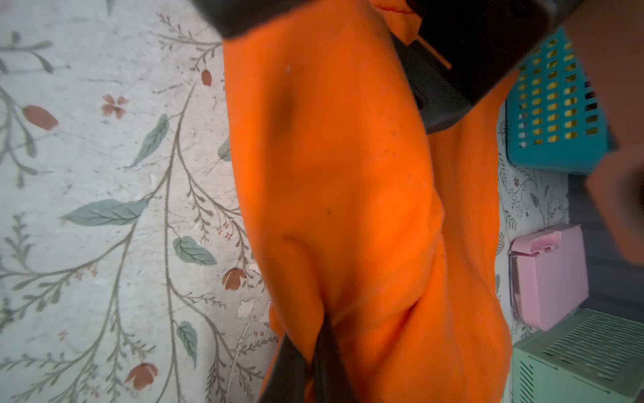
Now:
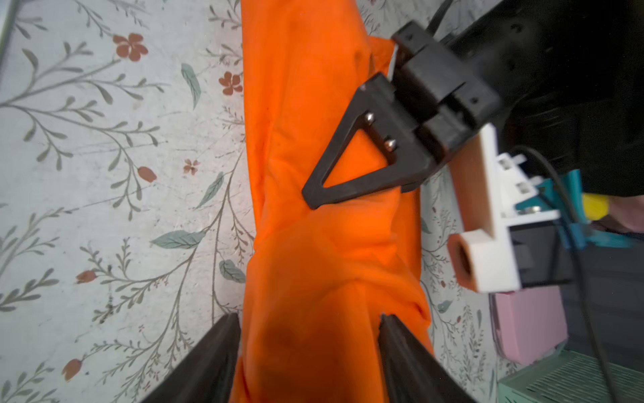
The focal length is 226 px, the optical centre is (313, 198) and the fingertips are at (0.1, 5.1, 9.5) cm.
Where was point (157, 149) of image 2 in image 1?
[53, 78]
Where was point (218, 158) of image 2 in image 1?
[157, 94]
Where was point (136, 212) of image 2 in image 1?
[30, 176]
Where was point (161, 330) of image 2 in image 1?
[94, 335]
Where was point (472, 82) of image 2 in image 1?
out of view
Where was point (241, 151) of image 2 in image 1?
[193, 85]
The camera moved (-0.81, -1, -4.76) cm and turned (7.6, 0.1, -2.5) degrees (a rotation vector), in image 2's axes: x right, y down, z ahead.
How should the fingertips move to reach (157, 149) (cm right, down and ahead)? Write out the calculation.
In image 1: (53, 78)
Lens distortion: small
With the camera's turn undone = (53, 78) rotated by (-7.6, -0.1, 2.5) degrees = (73, 104)
Shift in x = 73 - 157 = -84 px
Pixels from centre = 73 - 313 = -240 px
Depth = (focal length * move right - pixels from centre * move ahead) / shift = (226 * (-0.81) - (-240) * (-4.76)) / (-84) = (-183.06 - 1142.4) / (-84) = -1325.46 / (-84) = 15.8 cm
Right of the camera ~ -10.9 cm
Down from the camera ~ -3.1 cm
Offset = (right, down, depth) - fingertips = (-10.9, -3.1, 15.8) - (0.1, 5.1, 9.5) = (-11.0, -8.2, 6.3) cm
Between the fingers? no
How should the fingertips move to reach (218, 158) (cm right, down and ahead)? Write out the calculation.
In image 1: (157, 94)
Lens distortion: small
With the camera's turn undone = (157, 94) rotated by (-7.6, -0.1, 2.5) degrees = (168, 122)
Shift in x = 168 - 218 = -50 px
Pixels from centre = 168 - 313 = -145 px
Depth = (focal length * move right - pixels from centre * move ahead) / shift = (226 * (-0.81) - (-145) * (-4.76)) / (-50) = (-183.06 - 690.2) / (-50) = -873.26 / (-50) = 17.5 cm
Right of the camera ~ -7.3 cm
Down from the camera ~ -2.9 cm
Offset = (right, down, depth) - fingertips = (-7.3, -2.9, 17.5) - (0.1, 5.1, 9.5) = (-7.4, -8.0, 8.0) cm
Between the fingers? no
